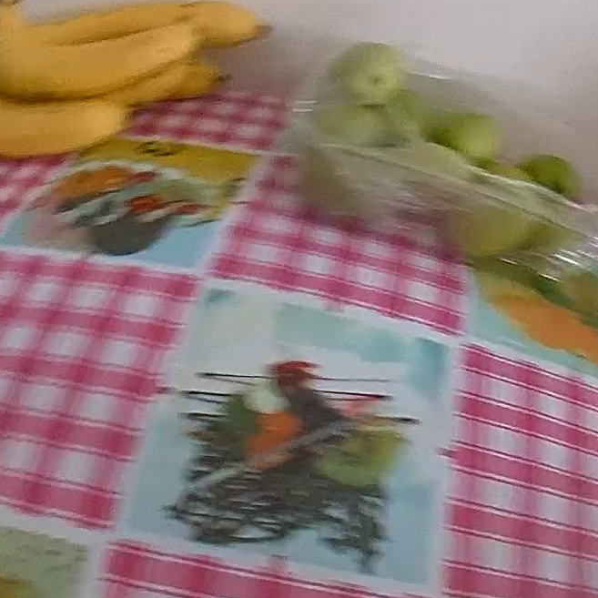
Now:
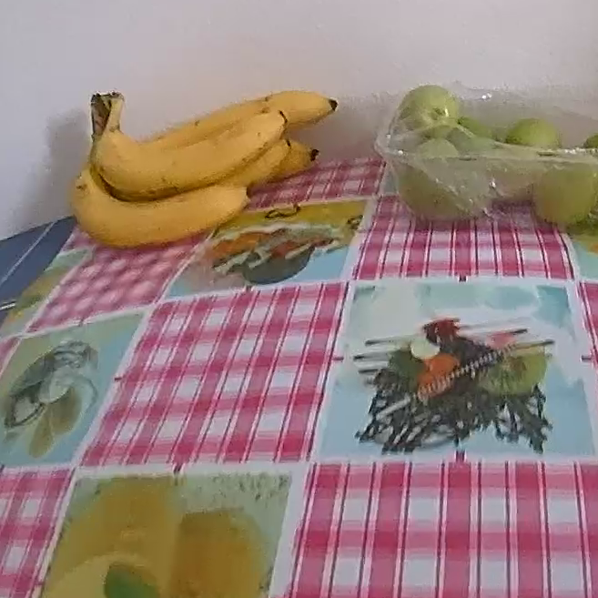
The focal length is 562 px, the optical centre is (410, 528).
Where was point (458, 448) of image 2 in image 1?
[275, 549]
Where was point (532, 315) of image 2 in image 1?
[401, 378]
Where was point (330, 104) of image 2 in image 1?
[260, 30]
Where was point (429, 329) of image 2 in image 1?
[277, 372]
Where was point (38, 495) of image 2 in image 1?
out of view
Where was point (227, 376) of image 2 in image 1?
[40, 383]
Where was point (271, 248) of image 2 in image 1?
[130, 200]
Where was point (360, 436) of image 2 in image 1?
[170, 510]
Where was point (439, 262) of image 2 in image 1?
[313, 275]
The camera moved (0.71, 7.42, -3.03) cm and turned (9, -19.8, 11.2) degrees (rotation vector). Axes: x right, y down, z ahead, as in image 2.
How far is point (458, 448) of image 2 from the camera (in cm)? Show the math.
In image 1: (275, 549)
Lens distortion: small
With the camera's turn undone = (275, 549) rotated by (-9, 19.8, -11.2) degrees = (486, 645)
Shift in y = 645 − 448 = 197 px
Pixels from centre = 645 − 528 = 117 px
Depth = (focal length × move down − pixels from centre × move ahead) / shift = (562 × 7.42 − 117 × (-3.03)) / 197 = (4170.04 − (-354.51)) / 197 = 4524.55 / 197 = 23.0 cm
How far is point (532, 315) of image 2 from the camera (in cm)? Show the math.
In image 1: (401, 378)
Lens distortion: too large to triangulate
Estimated depth ≈ 26.7 cm
